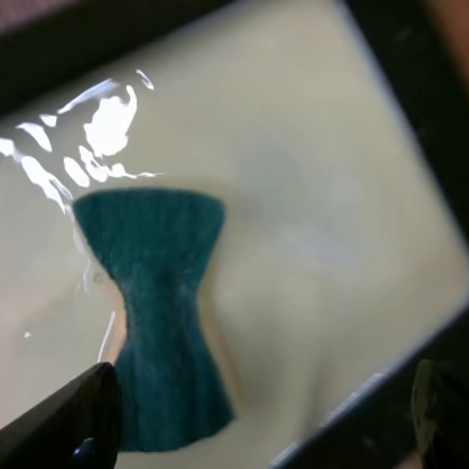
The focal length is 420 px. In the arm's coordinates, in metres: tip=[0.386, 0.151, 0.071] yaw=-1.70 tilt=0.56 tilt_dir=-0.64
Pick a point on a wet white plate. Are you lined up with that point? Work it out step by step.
Wet white plate: pixel (254, 117)
Spot straight below the gripper: (208, 324)
Gap right in the picture ≈ 0.017 m
Gap up in the picture ≈ 0.085 m
Picture right, in the arm's axes = (cos(yaw), sin(yaw)) = (cos(-1.70), sin(-1.70)) = (-0.129, -0.992)
Picture up, in the arm's axes = (-sin(yaw), cos(yaw)) = (0.992, -0.129)
Move = gap right * picture right + gap up * picture up = 0.017 * (-0.129, -0.992) + 0.085 * (0.992, -0.129) = (0.082, -0.028) m
Goal = tip + move = (0.386, 0.151) + (0.082, -0.028) = (0.468, 0.123) m
Distance to move = sqrt(0.082^2 + (-0.028)^2) = 0.087 m
Lined up (within 0.02 m)? 0.087 >= 0.02, so no
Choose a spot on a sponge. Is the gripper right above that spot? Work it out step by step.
Sponge: pixel (150, 227)
Spot straight below the gripper: (208, 324)
Gap right in the picture ≈ -0.024 m
Gap up in the picture ≈ 0.037 m
Picture right, in the arm's axes = (cos(yaw), sin(yaw)) = (cos(-1.70), sin(-1.70)) = (-0.129, -0.992)
Picture up, in the arm's axes = (-sin(yaw), cos(yaw)) = (0.992, -0.129)
Move = gap right * picture right + gap up * picture up = -0.024 * (-0.129, -0.992) + 0.037 * (0.992, -0.129) = (0.040, 0.019) m
Goal = tip + move = (0.386, 0.151) + (0.040, 0.019) = (0.426, 0.170) m
Distance to move = sqrt(0.040^2 + 0.019^2) = 0.044 m
Lined up (within 0.02 m)? 0.044 >= 0.02, so no
